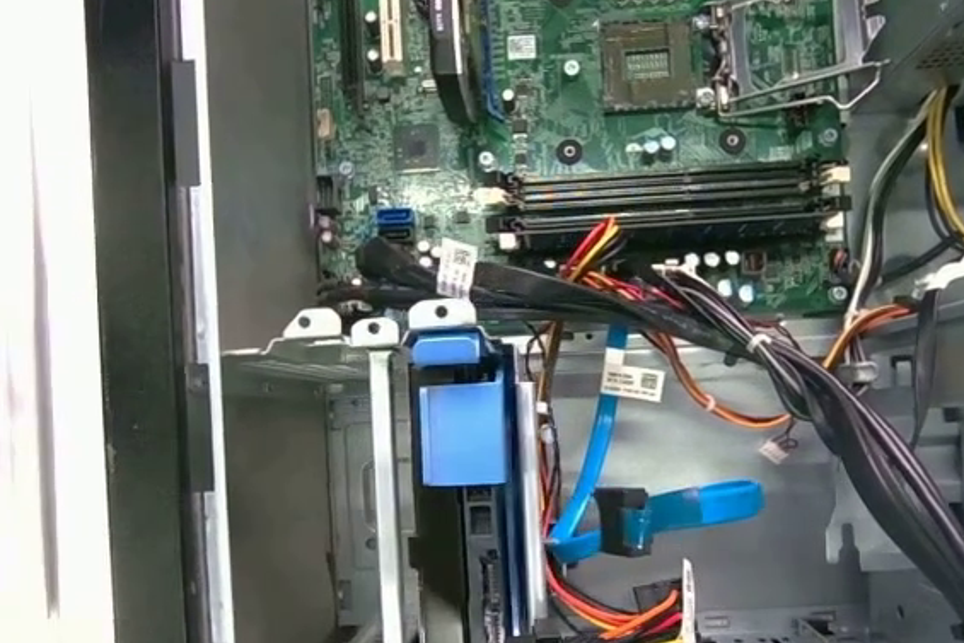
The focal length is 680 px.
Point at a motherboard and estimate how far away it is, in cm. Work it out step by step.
Position in the image: (490, 120)
Opposite edges: (316, 153), (843, 153)
Apparent size = 843 - 316 = 527 px
True size ≈ 24.4 cm
Distance = focal length × true size / apparent size = 680 × 24.4 / 527 = 31.5 cm
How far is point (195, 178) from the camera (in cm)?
16.7
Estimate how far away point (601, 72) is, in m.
0.31
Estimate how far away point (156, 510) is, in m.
0.16
